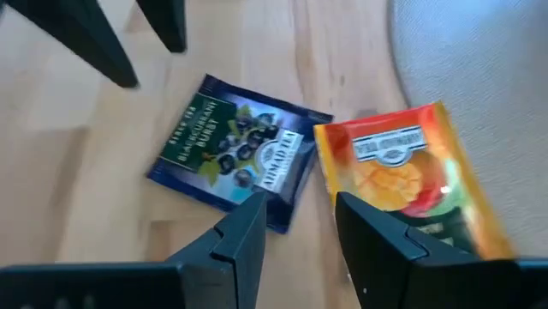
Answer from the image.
sideways offset the dark blue tea sachet at (230, 154) vs gripper
Tell me briefly. -> Maybe 0.035 meters to the left.
In gripper-forward terms, how far away is the orange sachet at (411, 180) from the tips? Tell me briefly. -> Approx. 0.019 meters.
hmm, the orange sachet at (411, 180)... left of my hand or right? Tell me briefly. -> Confirmed: right.
Let me know the depth of the dark blue tea sachet at (230, 154). Tell me briefly. -> Approximately 0.140 meters.
How far above or below the gripper's pointing line does the dark blue tea sachet at (230, 154) sit in the in-hand camera? Tell me briefly. -> Roughly 0.007 meters up.
